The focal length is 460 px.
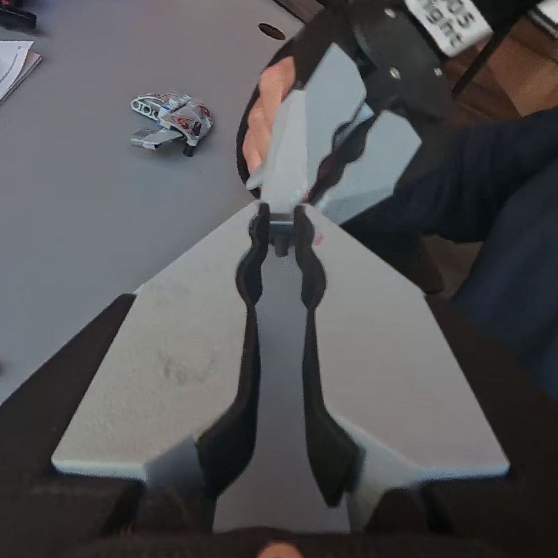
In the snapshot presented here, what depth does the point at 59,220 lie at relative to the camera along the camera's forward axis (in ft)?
0.81

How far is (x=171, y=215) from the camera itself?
0.928ft

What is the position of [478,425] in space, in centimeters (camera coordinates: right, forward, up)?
(3.0, 7.1, -2.2)

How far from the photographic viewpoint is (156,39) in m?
0.41

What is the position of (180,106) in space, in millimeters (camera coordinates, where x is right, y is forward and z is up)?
(-71, 328, 126)

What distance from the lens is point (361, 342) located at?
85 mm

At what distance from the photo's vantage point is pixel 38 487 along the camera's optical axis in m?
0.06

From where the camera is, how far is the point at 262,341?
0.25 m

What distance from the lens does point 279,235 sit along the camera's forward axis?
0.513 ft

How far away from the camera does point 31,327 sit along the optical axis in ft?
0.68

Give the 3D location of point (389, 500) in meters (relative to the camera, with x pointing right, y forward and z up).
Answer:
(0.014, 0.061, -0.028)

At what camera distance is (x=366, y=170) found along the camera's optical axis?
187mm
